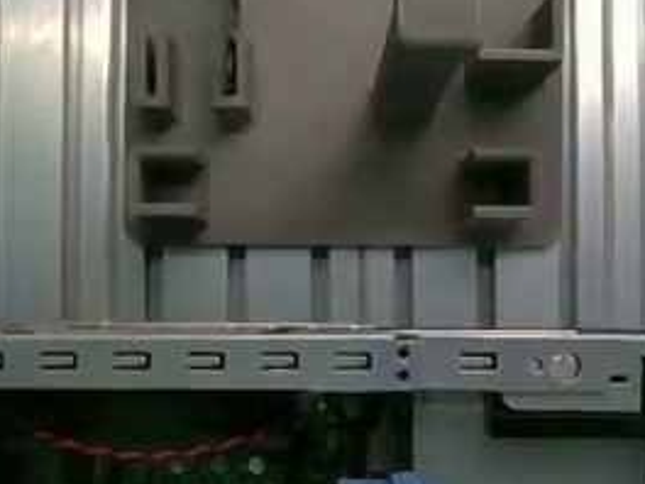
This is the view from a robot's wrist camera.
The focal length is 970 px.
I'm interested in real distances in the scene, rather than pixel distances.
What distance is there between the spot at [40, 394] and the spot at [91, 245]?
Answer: 16.5 cm
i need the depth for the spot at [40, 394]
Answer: 30.4 cm
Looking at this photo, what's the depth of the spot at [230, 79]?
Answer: 44.2 cm
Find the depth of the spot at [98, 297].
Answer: 45.9 cm
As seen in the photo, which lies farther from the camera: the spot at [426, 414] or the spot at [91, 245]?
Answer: the spot at [91, 245]
